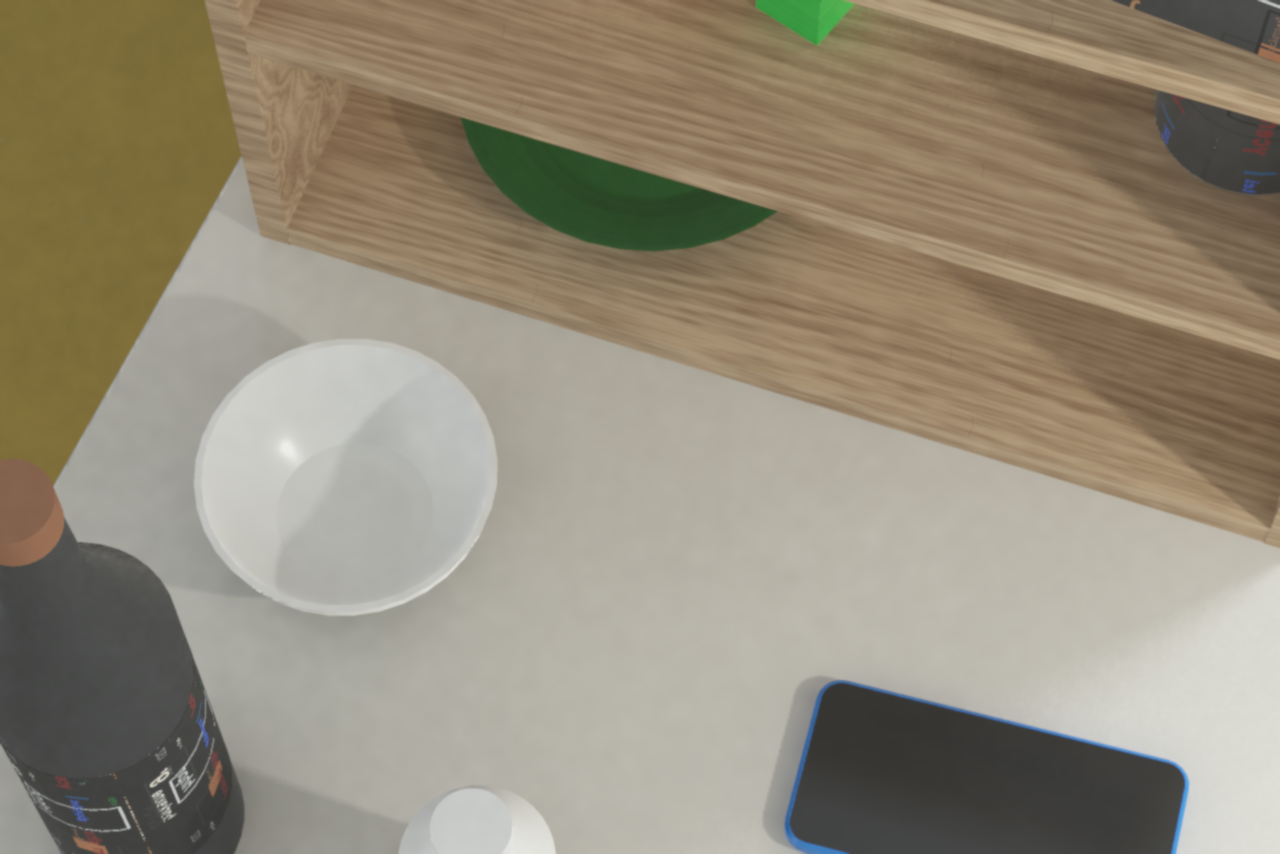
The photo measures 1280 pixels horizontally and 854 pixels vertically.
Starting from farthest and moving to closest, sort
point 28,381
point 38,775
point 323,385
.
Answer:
point 28,381 > point 323,385 > point 38,775

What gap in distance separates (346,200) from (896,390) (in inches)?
10.14

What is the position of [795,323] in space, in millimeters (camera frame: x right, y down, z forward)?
(67, -45, 1327)

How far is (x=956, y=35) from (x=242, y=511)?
0.36m

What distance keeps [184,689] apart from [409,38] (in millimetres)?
283

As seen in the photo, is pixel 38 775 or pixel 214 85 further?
pixel 214 85

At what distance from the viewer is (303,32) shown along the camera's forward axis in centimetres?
121.5

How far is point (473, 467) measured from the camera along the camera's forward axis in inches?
50.59

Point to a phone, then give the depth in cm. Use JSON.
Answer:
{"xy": [970, 784], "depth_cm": 123.9}

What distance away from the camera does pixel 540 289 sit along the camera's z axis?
133.6cm

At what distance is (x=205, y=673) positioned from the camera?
127.2 cm

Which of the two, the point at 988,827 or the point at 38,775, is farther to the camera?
the point at 988,827

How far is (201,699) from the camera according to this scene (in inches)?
44.47

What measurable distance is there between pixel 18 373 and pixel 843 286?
914 mm

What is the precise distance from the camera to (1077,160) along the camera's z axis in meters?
1.19

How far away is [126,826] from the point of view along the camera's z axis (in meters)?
1.14

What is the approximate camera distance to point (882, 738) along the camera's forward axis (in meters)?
1.25

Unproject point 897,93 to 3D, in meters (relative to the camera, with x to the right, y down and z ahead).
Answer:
(0.101, -0.130, 1.200)
